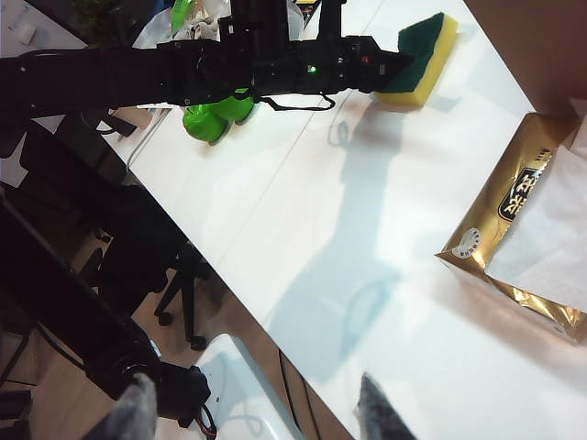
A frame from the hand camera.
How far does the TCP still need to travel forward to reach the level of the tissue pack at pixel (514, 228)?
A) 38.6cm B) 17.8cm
B) 17.8cm
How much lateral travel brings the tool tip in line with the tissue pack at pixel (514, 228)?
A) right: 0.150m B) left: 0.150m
A) right: 0.150m
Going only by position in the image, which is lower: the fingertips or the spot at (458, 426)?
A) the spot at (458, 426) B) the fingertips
A) the spot at (458, 426)
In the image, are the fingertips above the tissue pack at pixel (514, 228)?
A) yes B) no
B) no
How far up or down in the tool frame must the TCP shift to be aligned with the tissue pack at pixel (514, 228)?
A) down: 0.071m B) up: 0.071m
A) down: 0.071m
